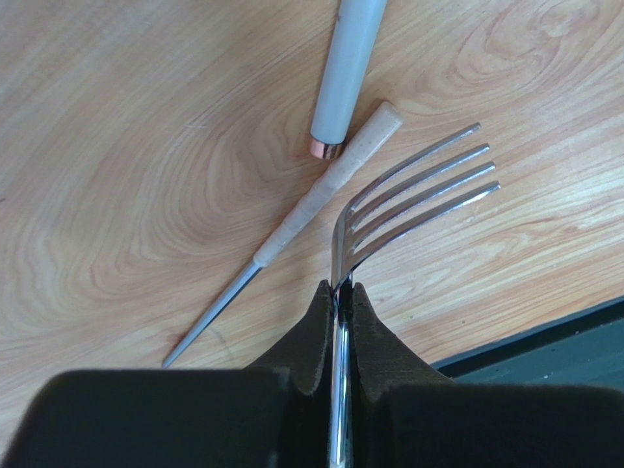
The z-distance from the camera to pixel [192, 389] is 1.3 inches.
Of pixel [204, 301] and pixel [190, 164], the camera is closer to pixel [190, 164].
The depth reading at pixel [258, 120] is 5.0 inches.
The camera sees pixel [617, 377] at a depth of 10.7 inches.
